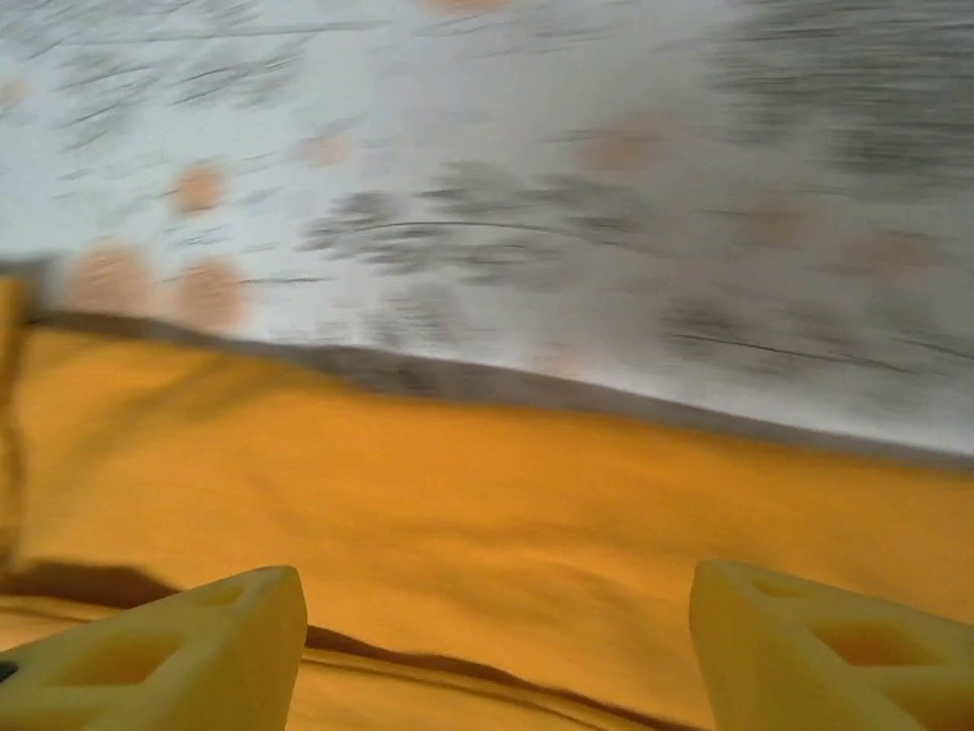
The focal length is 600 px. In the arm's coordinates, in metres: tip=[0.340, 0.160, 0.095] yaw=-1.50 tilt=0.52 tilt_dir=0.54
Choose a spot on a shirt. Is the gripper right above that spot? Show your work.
Shirt: pixel (487, 517)
Where the gripper would land: (560, 499)
Offset right in the picture ≈ -0.022 m
Offset up in the picture ≈ -0.006 m
Picture right, in the arm's axes = (cos(yaw), sin(yaw)) = (cos(-1.50), sin(-1.50)) = (0.071, -0.997)
Picture up, in the arm's axes = (-sin(yaw), cos(yaw)) = (0.997, 0.071)
Move = offset right · picture right + offset up · picture up = -0.022 · (0.071, -0.997) + (-0.006) · (0.997, 0.071) = (-0.008, 0.022) m
Goal = tip + move = (0.340, 0.160) + (-0.008, 0.022) = (0.332, 0.182) m
Distance to move = √((-0.008)² + 0.022²) = 0.023 m
Lined up (within 0.02 m)? 0.023 ≥ 0.02, so no
